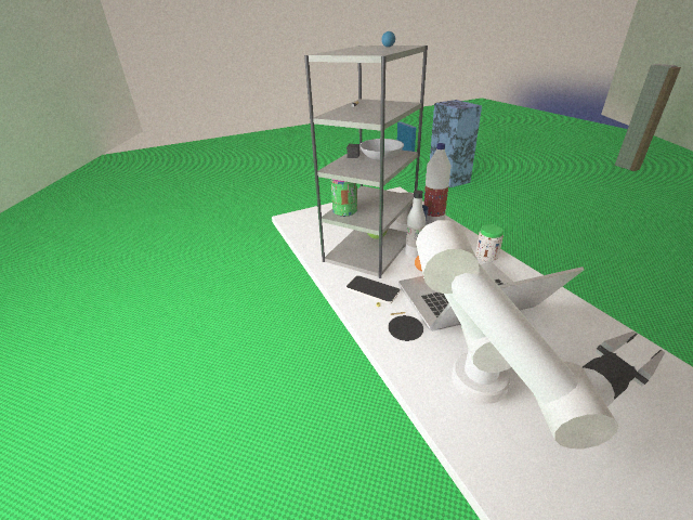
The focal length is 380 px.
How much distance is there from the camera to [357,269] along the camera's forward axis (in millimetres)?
1250

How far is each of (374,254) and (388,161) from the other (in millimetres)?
317

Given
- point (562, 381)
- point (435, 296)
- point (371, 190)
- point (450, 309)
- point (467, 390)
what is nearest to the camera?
point (562, 381)

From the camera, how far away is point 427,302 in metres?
1.09

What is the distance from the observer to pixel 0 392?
1.64m

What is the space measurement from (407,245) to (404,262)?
65 mm

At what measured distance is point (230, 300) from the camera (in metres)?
2.11

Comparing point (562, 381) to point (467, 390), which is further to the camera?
point (467, 390)

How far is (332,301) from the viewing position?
3.699ft

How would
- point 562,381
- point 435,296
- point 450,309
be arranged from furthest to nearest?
1. point 435,296
2. point 450,309
3. point 562,381

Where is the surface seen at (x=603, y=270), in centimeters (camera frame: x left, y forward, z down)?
(-152.1, 222.2, 6.1)

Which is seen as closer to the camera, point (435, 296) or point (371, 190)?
point (435, 296)

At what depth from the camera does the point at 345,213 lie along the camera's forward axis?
121.0 centimetres

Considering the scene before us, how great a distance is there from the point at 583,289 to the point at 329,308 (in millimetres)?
1403

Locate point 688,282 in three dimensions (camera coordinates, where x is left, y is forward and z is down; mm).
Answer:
(-1909, 2100, 124)

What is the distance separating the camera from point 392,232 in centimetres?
143.8

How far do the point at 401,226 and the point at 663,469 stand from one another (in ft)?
3.37

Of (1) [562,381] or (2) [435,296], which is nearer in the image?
(1) [562,381]

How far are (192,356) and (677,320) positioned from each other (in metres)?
2.37

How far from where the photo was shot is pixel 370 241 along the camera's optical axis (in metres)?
1.39

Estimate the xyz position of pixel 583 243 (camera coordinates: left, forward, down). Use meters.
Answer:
(-1.563, 2.482, -0.111)

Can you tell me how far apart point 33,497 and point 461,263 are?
1.61 meters

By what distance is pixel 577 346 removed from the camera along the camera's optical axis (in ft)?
3.10
